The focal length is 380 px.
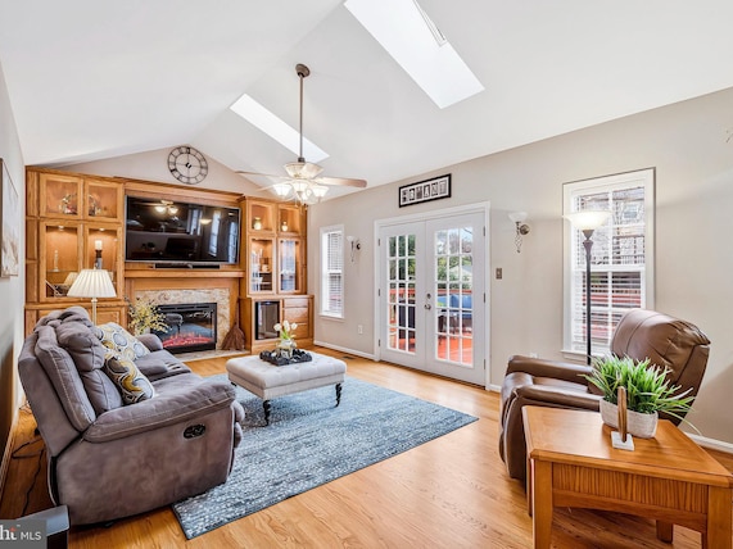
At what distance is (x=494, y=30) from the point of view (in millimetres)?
2814

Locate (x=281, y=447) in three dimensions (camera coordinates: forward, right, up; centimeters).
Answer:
(283, -62, -127)

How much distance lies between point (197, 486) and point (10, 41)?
8.85 feet

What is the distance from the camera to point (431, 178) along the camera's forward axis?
4871 mm

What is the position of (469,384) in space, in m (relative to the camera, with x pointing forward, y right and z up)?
(4.45, 1.19, -1.27)

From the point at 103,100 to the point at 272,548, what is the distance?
11.6 ft

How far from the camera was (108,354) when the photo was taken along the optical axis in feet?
7.18

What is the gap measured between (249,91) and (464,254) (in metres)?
3.16

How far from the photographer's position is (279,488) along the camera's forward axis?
2315 mm

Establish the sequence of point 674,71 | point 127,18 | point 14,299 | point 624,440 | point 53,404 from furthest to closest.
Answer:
point 14,299, point 674,71, point 127,18, point 53,404, point 624,440

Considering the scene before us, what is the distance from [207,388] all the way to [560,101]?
11.4ft

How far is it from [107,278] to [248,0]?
2.82 meters

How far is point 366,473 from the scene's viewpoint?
2.50 m

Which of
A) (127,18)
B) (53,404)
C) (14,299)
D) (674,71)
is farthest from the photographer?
(14,299)

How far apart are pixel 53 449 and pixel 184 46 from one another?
2.69 metres

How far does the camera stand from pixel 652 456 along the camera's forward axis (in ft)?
4.76

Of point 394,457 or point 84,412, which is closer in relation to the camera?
point 84,412

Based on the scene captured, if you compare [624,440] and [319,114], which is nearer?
[624,440]

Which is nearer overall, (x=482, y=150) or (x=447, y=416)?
(x=447, y=416)

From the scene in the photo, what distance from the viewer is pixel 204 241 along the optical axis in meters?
5.85

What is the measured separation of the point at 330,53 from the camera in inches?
139

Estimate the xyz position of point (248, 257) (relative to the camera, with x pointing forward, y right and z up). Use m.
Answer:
(6.20, -1.90, 0.28)

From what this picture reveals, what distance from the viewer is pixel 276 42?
332cm
